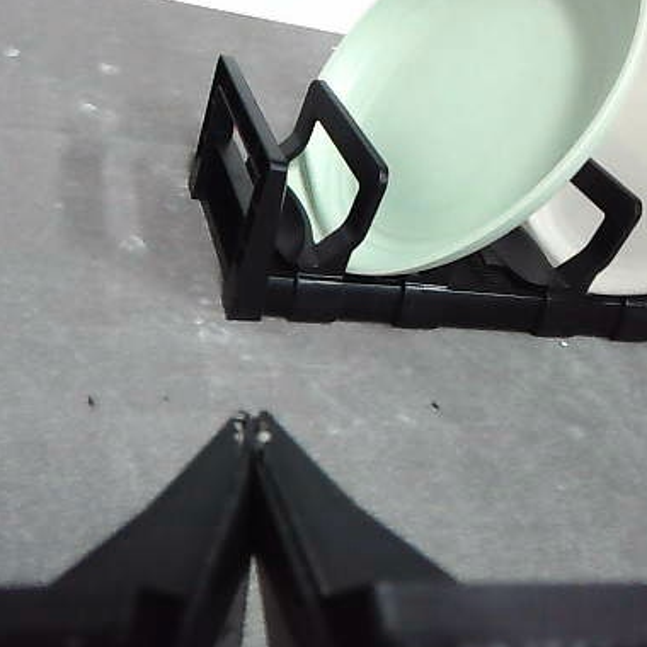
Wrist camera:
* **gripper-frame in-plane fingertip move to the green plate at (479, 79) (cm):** right by 11, up by 3
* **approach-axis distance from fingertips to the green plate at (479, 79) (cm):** 28
